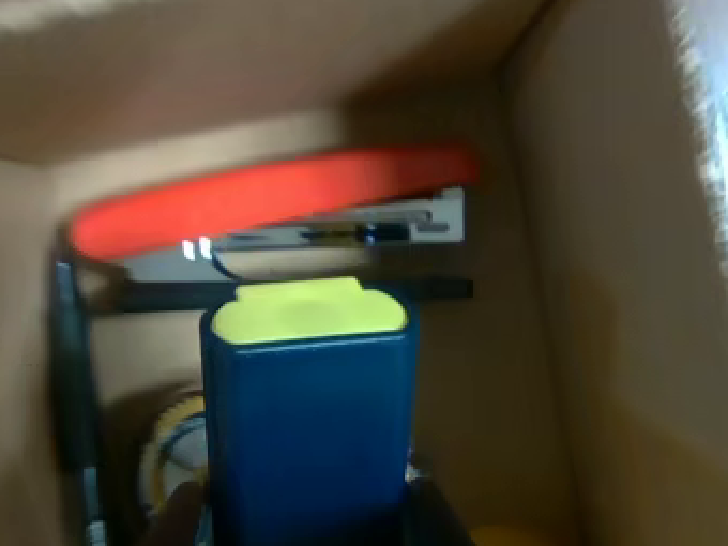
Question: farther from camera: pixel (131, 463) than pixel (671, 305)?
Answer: Yes.

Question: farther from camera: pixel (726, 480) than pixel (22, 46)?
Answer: Yes.

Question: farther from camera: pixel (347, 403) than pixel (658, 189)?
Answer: No.

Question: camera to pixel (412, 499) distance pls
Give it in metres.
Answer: Approx. 0.085 m.

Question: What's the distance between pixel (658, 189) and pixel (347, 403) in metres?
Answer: Approx. 0.071 m.

